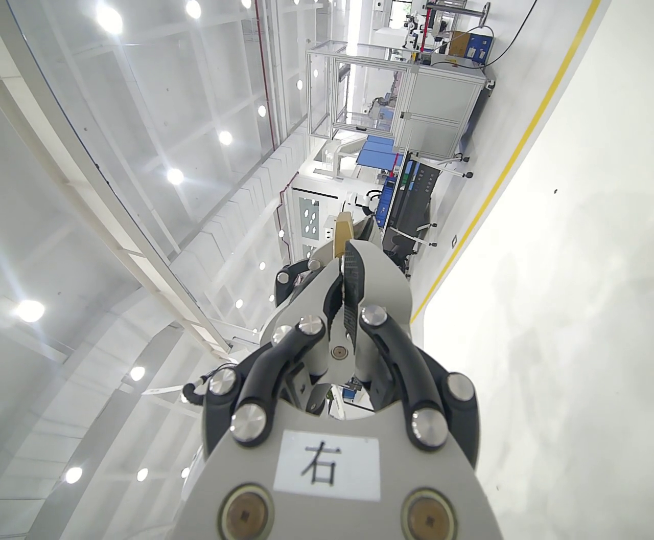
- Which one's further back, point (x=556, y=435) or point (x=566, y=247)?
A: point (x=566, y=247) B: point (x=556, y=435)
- A
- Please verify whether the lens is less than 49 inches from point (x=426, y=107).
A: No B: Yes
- A
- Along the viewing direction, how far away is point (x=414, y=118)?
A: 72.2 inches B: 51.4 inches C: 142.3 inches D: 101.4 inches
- D
